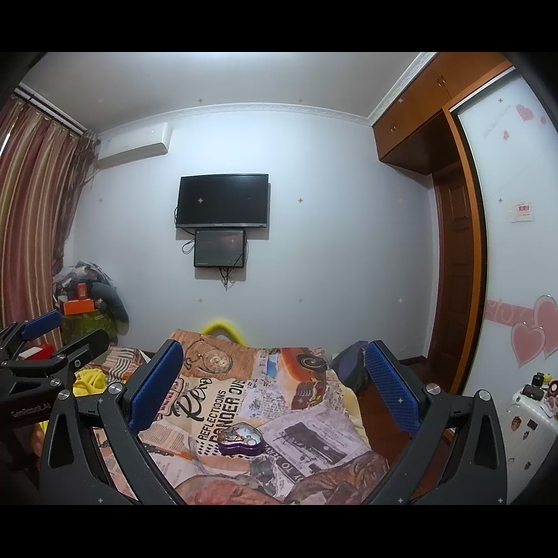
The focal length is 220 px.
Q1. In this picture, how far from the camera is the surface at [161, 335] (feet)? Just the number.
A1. 5.5

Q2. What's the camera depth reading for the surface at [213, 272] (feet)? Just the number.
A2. 5.5

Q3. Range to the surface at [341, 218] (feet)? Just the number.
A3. 5.6

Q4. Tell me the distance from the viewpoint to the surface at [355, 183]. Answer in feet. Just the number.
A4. 5.5

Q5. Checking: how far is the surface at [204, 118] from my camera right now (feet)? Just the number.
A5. 5.1

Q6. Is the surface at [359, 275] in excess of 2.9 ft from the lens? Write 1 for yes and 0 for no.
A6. 1

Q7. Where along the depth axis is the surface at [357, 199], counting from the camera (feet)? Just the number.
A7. 5.6

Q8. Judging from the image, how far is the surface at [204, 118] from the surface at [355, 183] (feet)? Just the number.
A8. 5.2

